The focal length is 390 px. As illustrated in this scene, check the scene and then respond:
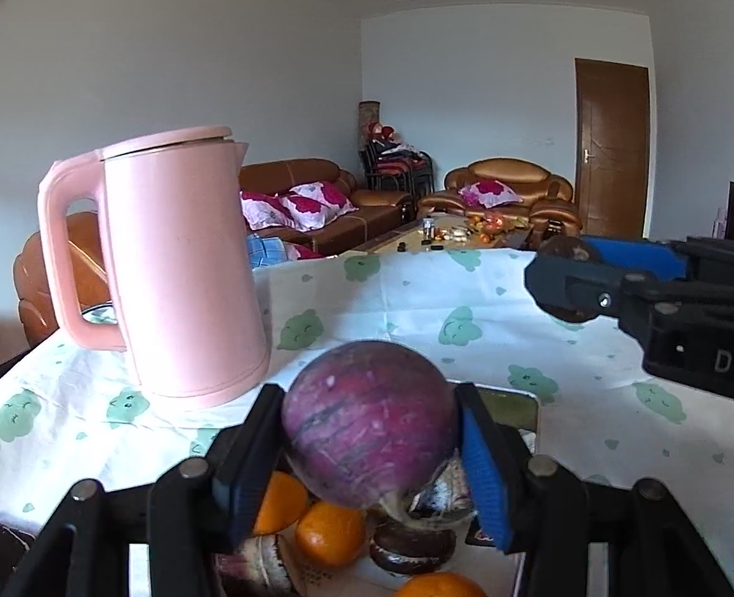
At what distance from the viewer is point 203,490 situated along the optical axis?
0.229ft

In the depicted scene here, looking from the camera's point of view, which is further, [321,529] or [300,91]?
[300,91]

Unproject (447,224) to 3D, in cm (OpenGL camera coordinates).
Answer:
(51.5, 47.2, -242.0)

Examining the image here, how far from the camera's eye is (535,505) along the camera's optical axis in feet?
0.220

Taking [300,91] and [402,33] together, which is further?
[402,33]

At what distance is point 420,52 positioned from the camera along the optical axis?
12.853ft

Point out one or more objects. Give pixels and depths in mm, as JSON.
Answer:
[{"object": "round purple fruit", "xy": [370, 424], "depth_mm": 91}, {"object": "pink kettle", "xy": [176, 265], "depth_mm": 271}, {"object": "patterned cloth", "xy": [443, 303], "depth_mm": 452}]

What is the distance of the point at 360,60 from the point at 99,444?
16.533ft

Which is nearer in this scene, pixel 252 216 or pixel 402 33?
pixel 252 216

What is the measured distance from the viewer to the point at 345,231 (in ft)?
8.839

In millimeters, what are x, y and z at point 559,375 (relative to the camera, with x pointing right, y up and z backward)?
(184, -74, -336)

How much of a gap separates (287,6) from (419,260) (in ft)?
12.645

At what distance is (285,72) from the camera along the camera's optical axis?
3180 millimetres

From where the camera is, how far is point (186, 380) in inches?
11.82

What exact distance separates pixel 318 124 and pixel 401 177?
1052 millimetres

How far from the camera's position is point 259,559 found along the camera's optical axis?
0.144m

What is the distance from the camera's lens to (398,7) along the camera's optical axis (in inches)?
145.83

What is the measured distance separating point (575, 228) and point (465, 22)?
2.725m
